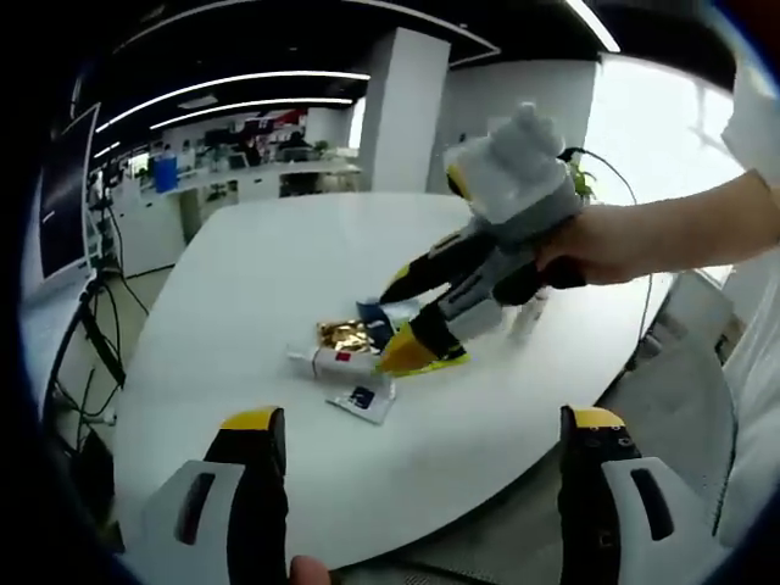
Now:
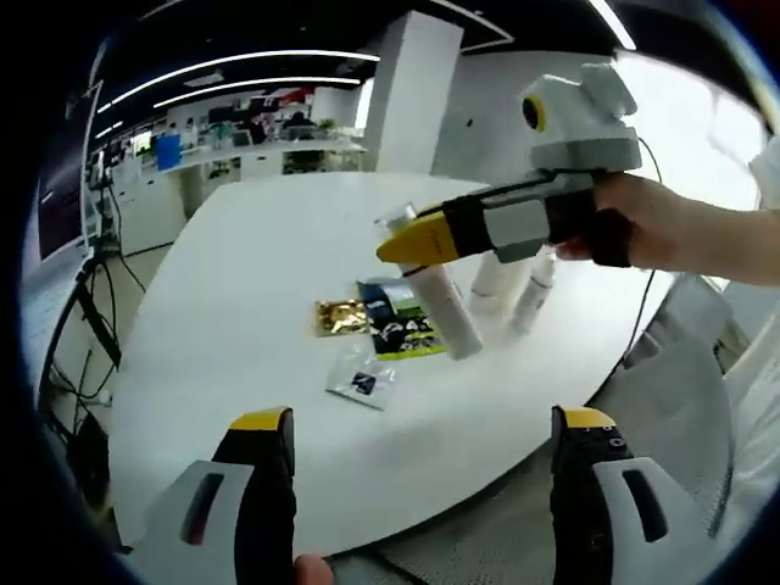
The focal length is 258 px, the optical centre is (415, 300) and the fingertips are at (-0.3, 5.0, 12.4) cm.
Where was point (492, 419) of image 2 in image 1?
[496, 430]
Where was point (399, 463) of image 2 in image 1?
[400, 475]
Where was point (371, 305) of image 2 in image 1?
[370, 325]
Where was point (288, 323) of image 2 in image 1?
[288, 344]
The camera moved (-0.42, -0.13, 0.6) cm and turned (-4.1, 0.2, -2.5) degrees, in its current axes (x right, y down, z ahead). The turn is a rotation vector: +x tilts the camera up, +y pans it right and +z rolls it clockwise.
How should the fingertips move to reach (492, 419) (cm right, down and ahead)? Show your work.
Match in image 1: (496, 430)
Lens distortion: too large to triangulate
Depth by eye ≈ 23.8 cm
Right of the camera ≈ 8.0 cm
Down from the camera ≈ 12.4 cm
From the fingertips = (right, down, depth) − fingertips = (8.0, 12.4, 23.8) − (-0.3, 5.0, 12.4) = (8.3, 7.4, 11.4) cm
Between the fingers? no
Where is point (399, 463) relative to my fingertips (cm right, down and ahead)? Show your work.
Match in image 1: (400, 475)
Lens distortion: too large to triangulate
Depth by eye ≈ 18.9 cm
Right of the camera ≈ -1.4 cm
Down from the camera ≈ 14.0 cm
From the fingertips = (right, down, depth) − fingertips = (-1.4, 14.0, 18.9) − (-0.3, 5.0, 12.4) = (-1.1, 9.0, 6.5) cm
Between the fingers? no
